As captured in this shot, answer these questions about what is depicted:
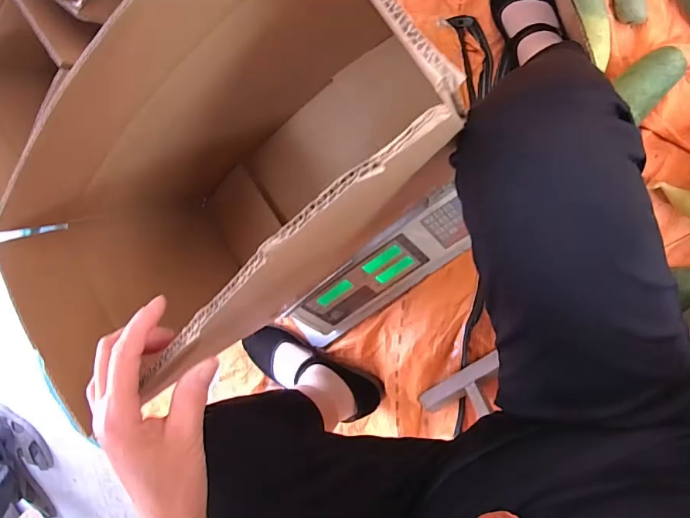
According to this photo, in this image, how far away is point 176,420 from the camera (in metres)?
0.254

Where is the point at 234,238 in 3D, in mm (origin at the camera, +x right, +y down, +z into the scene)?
(-154, -27, 640)

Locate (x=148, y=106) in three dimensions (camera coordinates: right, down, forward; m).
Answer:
(-0.177, -0.123, 0.371)

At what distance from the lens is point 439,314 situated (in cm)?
67.5

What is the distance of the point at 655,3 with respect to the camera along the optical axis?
0.515 metres

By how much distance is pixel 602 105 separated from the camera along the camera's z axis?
0.229 meters

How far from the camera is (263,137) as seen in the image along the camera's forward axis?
1.881 ft

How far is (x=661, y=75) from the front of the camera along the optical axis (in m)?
0.490

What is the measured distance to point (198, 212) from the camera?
25.17 inches

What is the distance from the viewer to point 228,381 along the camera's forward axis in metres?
0.828

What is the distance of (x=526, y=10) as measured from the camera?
51.5cm

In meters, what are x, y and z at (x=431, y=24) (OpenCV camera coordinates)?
(0.097, -0.319, 0.592)
